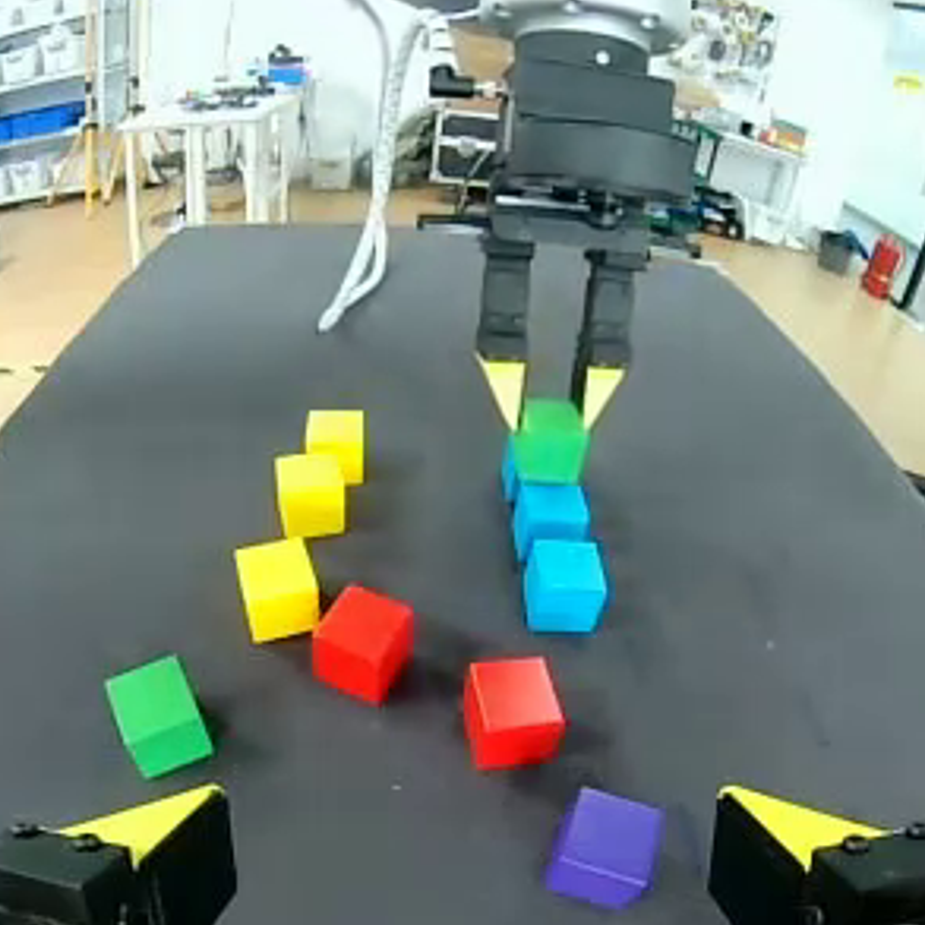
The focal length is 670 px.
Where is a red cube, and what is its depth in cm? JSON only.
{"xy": [516, 727], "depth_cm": 23.1}
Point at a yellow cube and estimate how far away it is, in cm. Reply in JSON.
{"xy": [276, 572], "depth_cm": 26.5}
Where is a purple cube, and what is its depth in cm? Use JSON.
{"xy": [607, 847], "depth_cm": 20.0}
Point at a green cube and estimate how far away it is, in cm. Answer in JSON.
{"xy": [156, 715], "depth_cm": 20.7}
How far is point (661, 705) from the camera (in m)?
0.281
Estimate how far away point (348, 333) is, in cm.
49.2
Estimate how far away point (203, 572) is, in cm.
29.8
